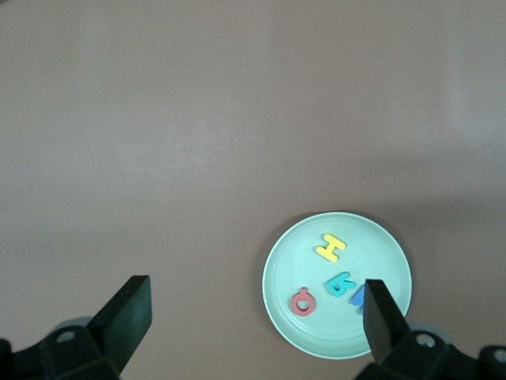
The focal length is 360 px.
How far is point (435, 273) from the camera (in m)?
0.506
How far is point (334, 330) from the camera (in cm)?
50.3
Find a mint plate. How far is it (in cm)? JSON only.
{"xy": [291, 268], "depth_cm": 50.6}
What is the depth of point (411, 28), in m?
0.504
